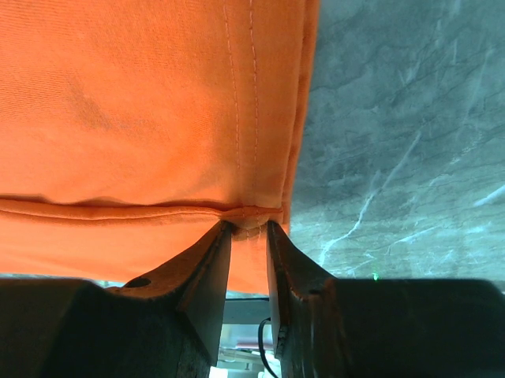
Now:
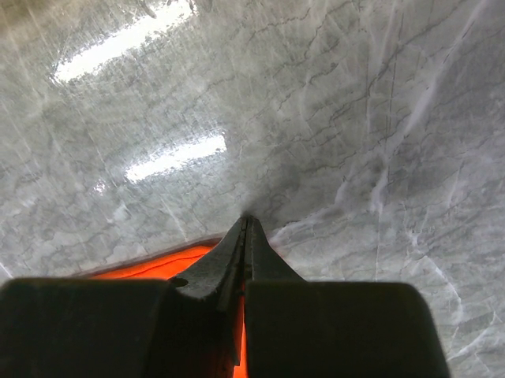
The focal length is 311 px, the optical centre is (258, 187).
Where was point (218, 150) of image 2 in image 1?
out of view
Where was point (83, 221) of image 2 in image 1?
out of view
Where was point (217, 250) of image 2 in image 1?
on the gripper
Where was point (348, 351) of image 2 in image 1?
on the gripper
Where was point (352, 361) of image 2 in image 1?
on the gripper
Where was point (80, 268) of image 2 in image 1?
out of view
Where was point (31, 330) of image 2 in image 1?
on the gripper
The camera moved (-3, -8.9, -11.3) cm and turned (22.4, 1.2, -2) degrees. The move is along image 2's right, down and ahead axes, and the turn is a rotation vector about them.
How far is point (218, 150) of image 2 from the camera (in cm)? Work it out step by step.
Match in image 1: out of view, so can't triangulate
Depth by eye ≈ 12.9 cm
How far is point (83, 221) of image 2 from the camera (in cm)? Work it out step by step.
Match in image 1: out of view, so can't triangulate
Depth by eye ≈ 16.0 cm
